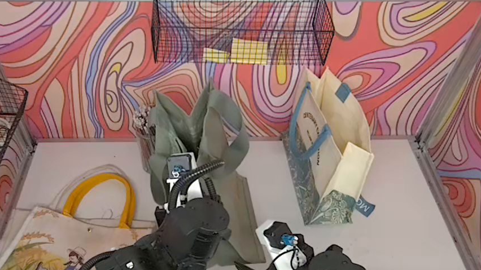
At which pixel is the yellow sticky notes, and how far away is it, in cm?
(241, 51), 93.4 cm
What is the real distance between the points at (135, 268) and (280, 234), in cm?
22.3
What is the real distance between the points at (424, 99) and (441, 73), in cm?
9.3
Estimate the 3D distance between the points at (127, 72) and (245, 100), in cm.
33.3
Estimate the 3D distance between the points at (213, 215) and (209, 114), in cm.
26.7
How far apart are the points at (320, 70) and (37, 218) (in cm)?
81.2
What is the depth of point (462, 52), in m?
1.044
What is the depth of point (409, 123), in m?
1.243
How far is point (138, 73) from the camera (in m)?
1.102
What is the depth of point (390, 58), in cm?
106.1
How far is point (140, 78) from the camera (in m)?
1.106
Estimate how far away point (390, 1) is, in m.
0.962
